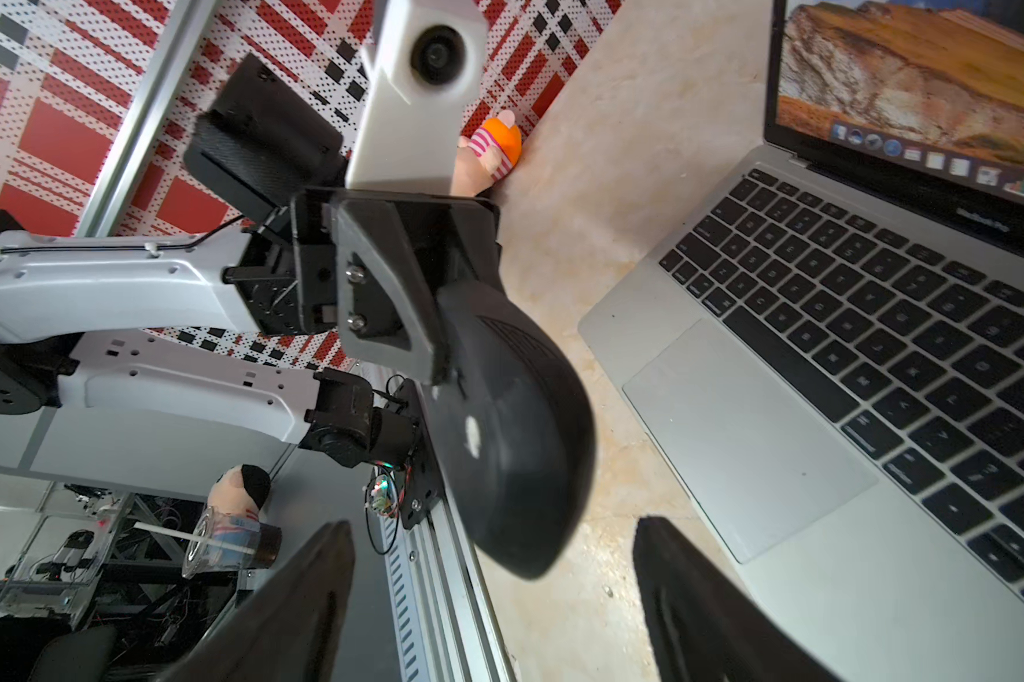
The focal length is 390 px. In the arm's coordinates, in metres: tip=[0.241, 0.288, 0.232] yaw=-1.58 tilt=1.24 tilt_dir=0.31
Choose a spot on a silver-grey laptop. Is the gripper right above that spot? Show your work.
Silver-grey laptop: pixel (814, 343)
Where the gripper would land: (493, 552)
Offset right in the picture ≈ 0.087 m
Offset up in the picture ≈ 0.127 m
Picture right, in the arm's axes = (cos(yaw), sin(yaw)) = (cos(-1.58), sin(-1.58)) = (-0.009, -1.000)
Picture up, in the arm's axes = (-sin(yaw), cos(yaw)) = (1.000, -0.009)
Move = offset right × picture right + offset up × picture up = 0.087 × (-0.009, -1.000) + 0.127 × (1.000, -0.009) = (0.126, -0.088) m
Goal = tip + move = (0.241, 0.288) + (0.126, -0.088) = (0.367, 0.200) m
Length of the move = √(0.126² + (-0.088)²) = 0.154 m
Lined up (within 0.02 m)? 0.154 ≥ 0.02, so no
